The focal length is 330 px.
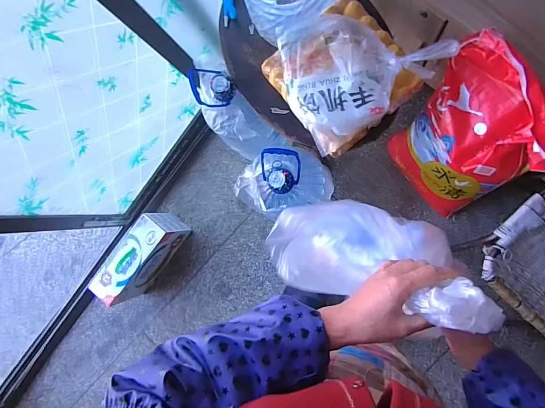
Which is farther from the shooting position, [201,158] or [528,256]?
[201,158]

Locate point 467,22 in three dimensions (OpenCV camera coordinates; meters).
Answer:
(0.471, -0.437, 0.748)

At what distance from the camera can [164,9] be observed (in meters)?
0.829

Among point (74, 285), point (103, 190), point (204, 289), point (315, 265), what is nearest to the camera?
point (315, 265)

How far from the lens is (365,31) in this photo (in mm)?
698

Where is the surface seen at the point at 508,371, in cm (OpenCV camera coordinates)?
(25.2, 18.0, 32.9)

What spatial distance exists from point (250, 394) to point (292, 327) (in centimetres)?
7.3

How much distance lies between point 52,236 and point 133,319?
1.720 feet

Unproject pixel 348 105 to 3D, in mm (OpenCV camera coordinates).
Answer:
(168, -216, 703)

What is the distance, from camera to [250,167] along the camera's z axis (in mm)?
989

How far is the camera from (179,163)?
138.1cm

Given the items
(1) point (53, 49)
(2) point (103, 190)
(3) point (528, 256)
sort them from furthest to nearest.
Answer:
(2) point (103, 190), (3) point (528, 256), (1) point (53, 49)

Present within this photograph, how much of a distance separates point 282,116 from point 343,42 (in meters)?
0.263

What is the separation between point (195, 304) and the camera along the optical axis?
1369 millimetres

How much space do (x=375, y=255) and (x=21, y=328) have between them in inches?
69.64

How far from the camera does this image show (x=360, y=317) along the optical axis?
1.085ft

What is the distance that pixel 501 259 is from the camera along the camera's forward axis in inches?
33.42

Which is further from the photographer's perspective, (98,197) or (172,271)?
(172,271)

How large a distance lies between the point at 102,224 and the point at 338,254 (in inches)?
43.73

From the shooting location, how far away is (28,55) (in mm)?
697

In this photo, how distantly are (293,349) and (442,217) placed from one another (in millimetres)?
1045

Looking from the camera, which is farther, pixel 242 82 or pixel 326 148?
pixel 242 82

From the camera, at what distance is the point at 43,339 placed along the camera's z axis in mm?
1534
